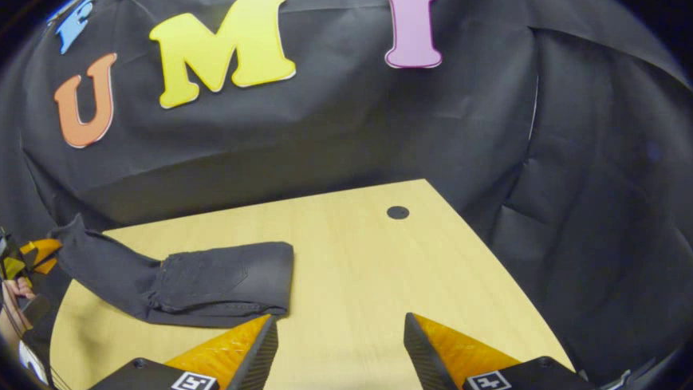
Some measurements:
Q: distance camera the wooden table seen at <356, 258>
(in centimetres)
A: 50.2
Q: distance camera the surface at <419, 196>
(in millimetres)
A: 685
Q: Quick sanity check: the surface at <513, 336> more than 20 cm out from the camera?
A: Yes.
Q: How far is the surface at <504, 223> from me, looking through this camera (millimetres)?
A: 907
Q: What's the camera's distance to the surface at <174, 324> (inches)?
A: 13.7
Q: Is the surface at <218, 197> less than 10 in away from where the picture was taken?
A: No.
